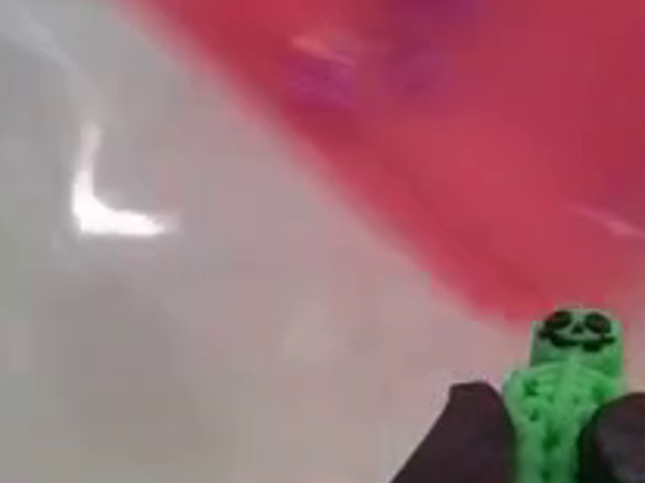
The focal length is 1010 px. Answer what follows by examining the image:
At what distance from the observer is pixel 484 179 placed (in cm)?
26.4

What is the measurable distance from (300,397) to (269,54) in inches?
3.99

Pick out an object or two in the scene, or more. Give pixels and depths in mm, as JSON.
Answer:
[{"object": "pink bin", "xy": [481, 4], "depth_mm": 279}, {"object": "small green trinket", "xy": [568, 384], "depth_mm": 103}]

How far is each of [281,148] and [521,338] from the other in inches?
3.53

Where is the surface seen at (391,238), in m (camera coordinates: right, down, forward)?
(0.019, -0.001, 0.270)

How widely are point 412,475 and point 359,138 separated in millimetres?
204

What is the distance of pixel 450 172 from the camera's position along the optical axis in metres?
0.27

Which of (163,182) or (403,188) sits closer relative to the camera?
(403,188)

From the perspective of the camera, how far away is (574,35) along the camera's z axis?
0.27m

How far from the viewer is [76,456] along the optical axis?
0.28 meters

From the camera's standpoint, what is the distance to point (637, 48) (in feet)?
0.85

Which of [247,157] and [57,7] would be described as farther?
[57,7]

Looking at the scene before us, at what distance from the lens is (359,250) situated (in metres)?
0.27

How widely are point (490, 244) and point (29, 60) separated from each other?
6.47 inches

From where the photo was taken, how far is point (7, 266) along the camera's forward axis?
31.3 cm

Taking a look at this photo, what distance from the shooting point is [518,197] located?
0.847 feet

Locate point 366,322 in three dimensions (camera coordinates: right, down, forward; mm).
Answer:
(12, 21, 266)

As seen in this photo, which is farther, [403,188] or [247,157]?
[247,157]
